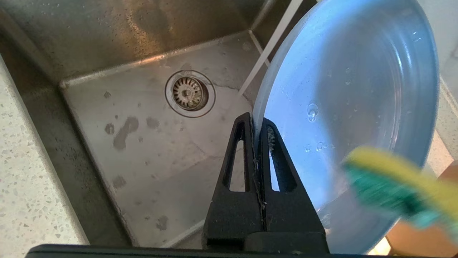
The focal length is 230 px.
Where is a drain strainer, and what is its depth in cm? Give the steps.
Pixel: (190, 90)
Edges: (165, 93), (214, 93)
Apparent span = 214 - 165 = 49 px
True span ≈ 11.5 cm
Depth = focal length · true span / apparent span = 230 · 11.5 / 49 = 54.0 cm
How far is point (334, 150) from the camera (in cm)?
19.9
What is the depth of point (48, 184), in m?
0.229
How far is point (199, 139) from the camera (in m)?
0.519
